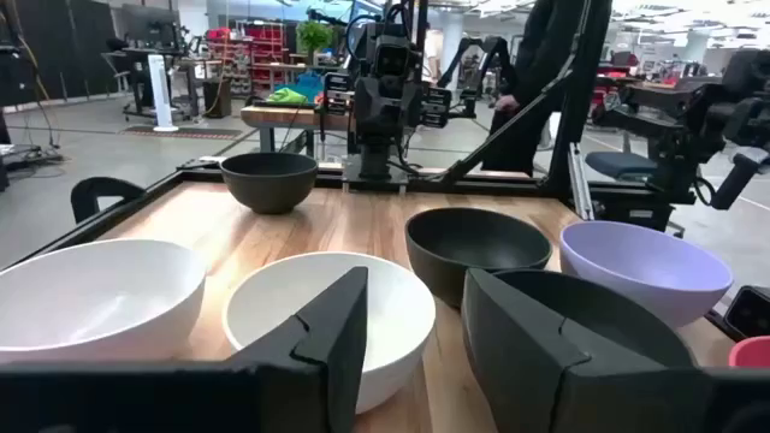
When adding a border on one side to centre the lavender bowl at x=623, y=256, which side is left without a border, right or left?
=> left
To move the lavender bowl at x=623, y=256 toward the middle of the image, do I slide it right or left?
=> left
